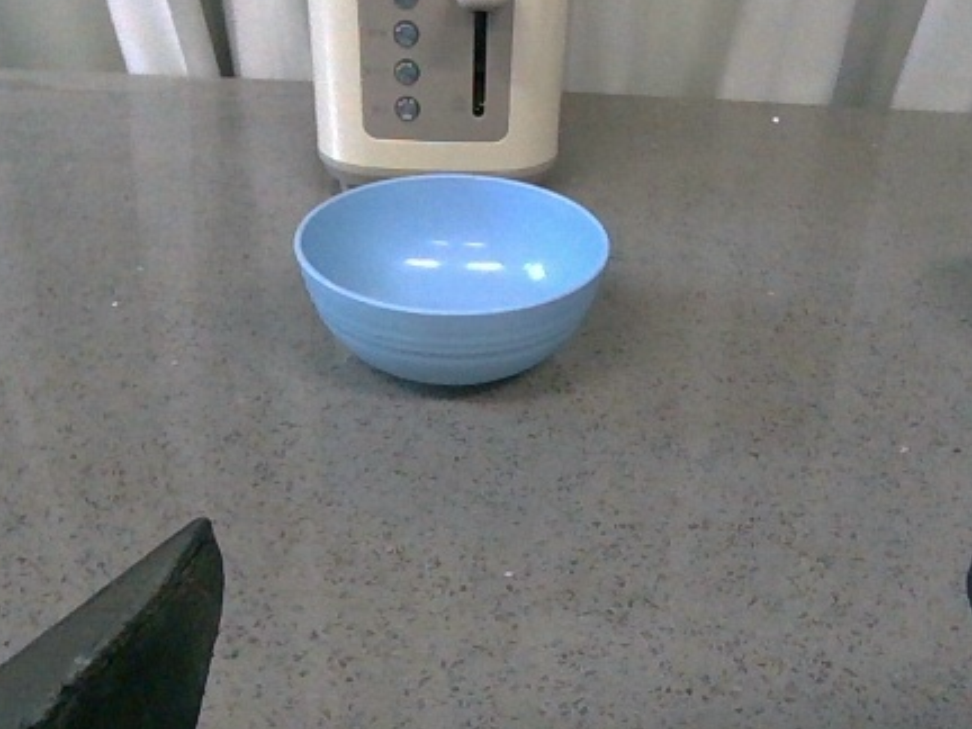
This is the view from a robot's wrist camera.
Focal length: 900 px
1. By how much should the gripper move forward to bring its tips level with the blue bowl near (453, 277)? No need to be exact. Write numbers in words.
Three hundred forty-eight millimetres
2. does the gripper need to shift left to line up with the blue bowl near (453, 277)
Yes
